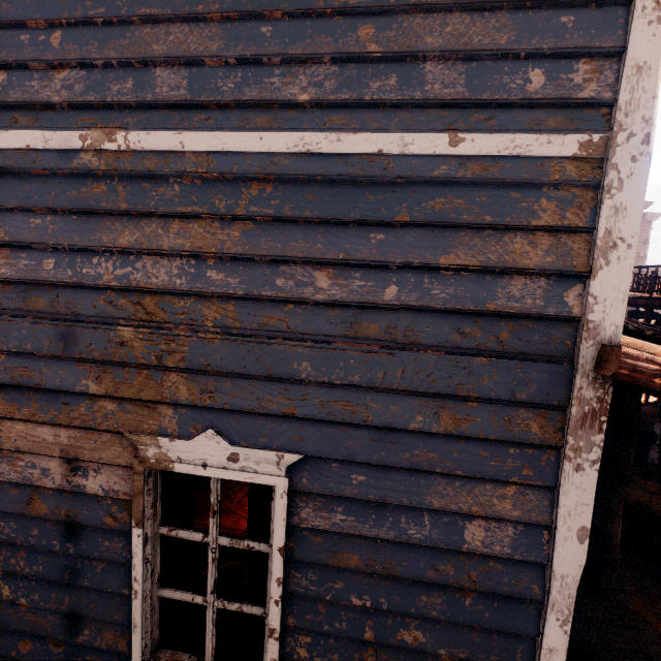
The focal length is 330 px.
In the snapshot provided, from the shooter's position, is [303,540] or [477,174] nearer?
[477,174]

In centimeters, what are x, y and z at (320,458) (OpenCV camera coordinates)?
(-6, 72, 186)

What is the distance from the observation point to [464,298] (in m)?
1.67

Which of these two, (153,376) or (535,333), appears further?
(153,376)

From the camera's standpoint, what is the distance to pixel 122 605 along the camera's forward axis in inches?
83.6

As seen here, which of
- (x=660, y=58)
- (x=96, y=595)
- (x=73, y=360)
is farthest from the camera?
(x=96, y=595)

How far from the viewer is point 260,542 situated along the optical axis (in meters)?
2.02

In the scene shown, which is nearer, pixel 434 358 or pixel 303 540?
pixel 434 358

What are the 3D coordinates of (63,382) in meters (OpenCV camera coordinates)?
(-1.63, 0.32, 2.02)

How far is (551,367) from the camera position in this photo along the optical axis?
165 cm

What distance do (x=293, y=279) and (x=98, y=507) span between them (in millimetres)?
1897

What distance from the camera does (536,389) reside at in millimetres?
1665

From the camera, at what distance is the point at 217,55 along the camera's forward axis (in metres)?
1.71

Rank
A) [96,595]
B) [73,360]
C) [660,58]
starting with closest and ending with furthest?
[660,58], [73,360], [96,595]

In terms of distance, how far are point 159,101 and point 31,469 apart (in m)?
2.36

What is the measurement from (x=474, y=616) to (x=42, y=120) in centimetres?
368

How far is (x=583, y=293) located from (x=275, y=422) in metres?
1.72

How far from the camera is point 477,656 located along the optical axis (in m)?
1.84

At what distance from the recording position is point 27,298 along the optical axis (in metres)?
2.01

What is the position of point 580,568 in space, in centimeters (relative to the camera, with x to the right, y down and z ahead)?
(130, 123, 171)

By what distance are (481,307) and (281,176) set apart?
1.23 meters

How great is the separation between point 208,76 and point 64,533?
2876 millimetres

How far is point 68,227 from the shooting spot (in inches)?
75.7
